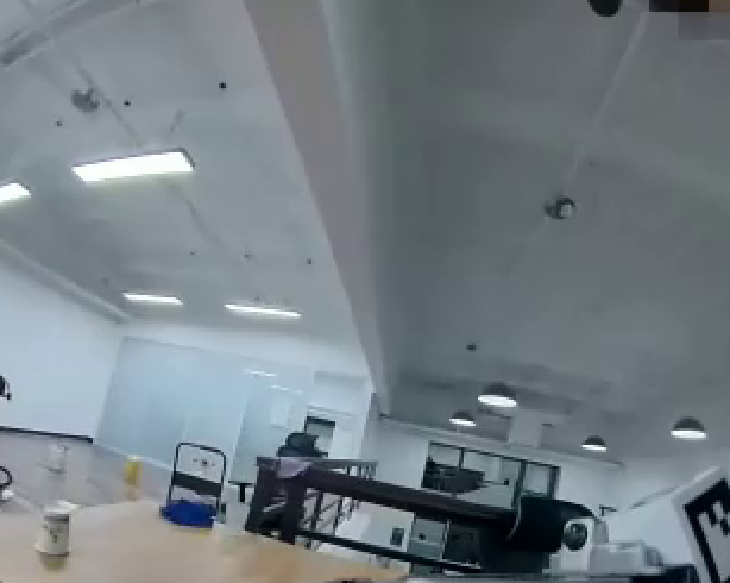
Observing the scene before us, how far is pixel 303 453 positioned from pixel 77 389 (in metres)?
5.750

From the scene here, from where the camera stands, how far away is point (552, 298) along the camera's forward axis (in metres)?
4.438

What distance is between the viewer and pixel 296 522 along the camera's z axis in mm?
1098

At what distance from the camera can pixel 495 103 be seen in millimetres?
2614

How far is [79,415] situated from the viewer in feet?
18.070

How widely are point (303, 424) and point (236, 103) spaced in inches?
183.78

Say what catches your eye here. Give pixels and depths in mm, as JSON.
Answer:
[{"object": "paper cup", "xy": [55, 529], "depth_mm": 454}]

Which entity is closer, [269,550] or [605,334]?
[269,550]

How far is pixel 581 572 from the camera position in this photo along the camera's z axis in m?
0.142

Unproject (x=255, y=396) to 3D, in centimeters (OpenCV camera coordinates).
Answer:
(-191.8, 176.8, 587.3)

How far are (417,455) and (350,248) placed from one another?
5.829m

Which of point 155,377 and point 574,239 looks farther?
point 155,377

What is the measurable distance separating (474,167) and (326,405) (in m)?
4.352

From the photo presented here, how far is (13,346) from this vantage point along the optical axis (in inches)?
169.75

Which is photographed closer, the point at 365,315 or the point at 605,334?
the point at 365,315

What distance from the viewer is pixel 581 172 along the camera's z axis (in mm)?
2897

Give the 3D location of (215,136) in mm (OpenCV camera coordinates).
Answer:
(-1420, -1584, 3434)

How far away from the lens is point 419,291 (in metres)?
5.020
